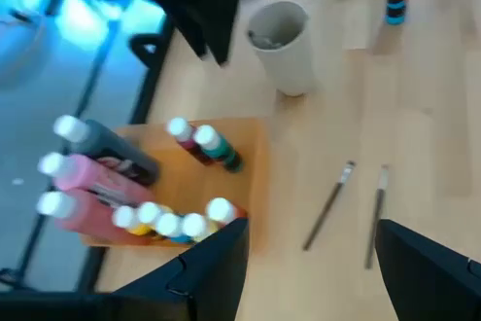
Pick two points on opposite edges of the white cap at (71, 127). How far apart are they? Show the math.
Actual size ≈ 2.8 cm
Edges: (65, 138), (77, 118)
Apparent size = √((77 − 65)² + (138 − 118)²) = 23 px
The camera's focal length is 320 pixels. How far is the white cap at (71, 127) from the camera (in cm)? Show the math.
Depth = focal length × actual size ÷ apparent size = 320 × 2.8 ÷ 23 = 39.0 cm
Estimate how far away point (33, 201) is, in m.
1.692
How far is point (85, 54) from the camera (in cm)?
203.2
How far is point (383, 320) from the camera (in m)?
0.369
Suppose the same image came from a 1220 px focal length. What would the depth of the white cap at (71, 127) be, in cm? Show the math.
Depth = focal length × actual size ÷ apparent size = 1220 × 2.8 ÷ 23 = 148.5 cm
